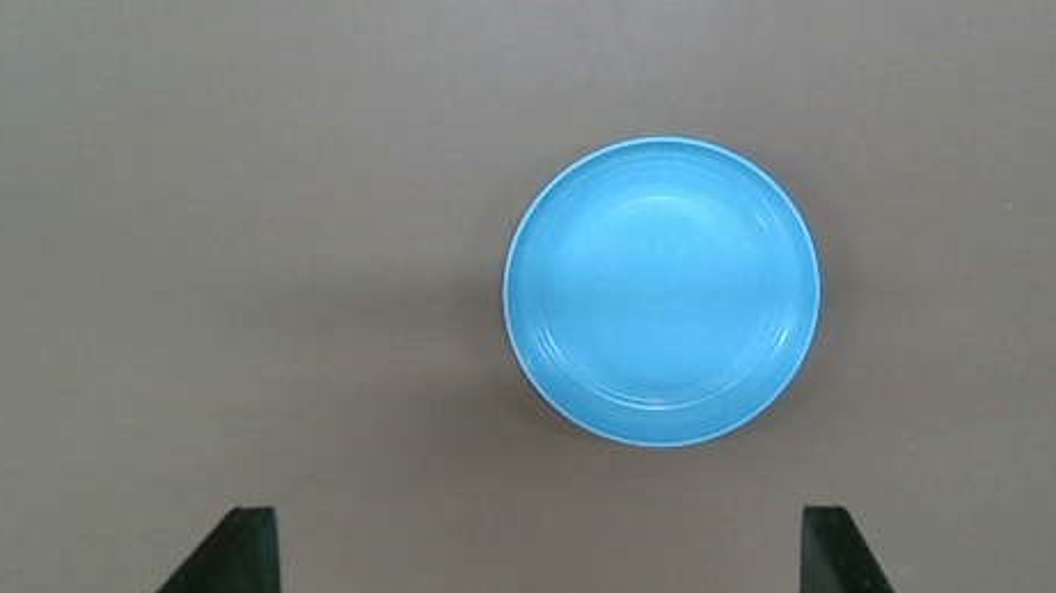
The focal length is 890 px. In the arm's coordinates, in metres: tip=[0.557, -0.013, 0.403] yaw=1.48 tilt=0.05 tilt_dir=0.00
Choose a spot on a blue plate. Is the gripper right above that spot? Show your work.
Blue plate: at (660, 289)
Where the gripper would land: (579, 203)
Offset right in the image ≈ 0.050 m
Offset up in the image ≈ -0.058 m
Image right, in the arm's axes = (cos(yaw), sin(yaw)) = (cos(1.48), sin(1.48)) = (0.091, 0.996)
Image up, in the arm's axes = (-sin(yaw), cos(yaw)) = (-0.996, 0.091)
Move = offset right × image right + offset up × image up = 0.050 × (0.091, 0.996) + (-0.058) × (-0.996, 0.091) = (0.062, 0.045) m
New position = tip + move = (0.557, -0.013) + (0.062, 0.045) = (0.619, 0.032) m
Distance to move = √(0.062² + 0.045²) = 0.077 m
Lined up (within 0.02 m)? 0.077 ≥ 0.02, so no
